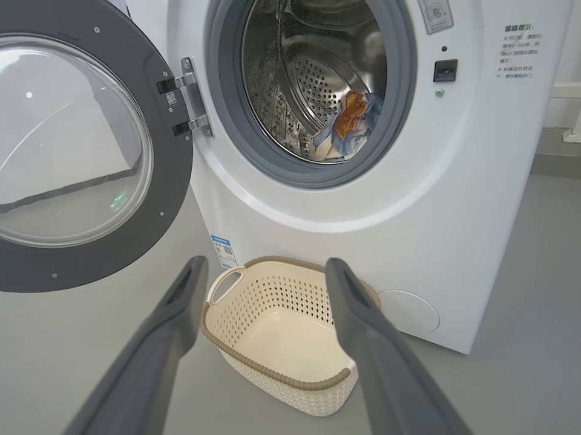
Input: I'd like to know which is nearer the camera: point (206, 245) or point (418, 307).
Output: point (418, 307)
Input: Say whether point (433, 253) is located less than 860 mm from the camera that shot this. Return a boolean.
Output: true
Input: What's the depth of point (49, 396) in this frame? I need it in millimeters.
Output: 526 mm
Input: the depth at point (543, 383)? I need it in millimeters.
Output: 474 mm
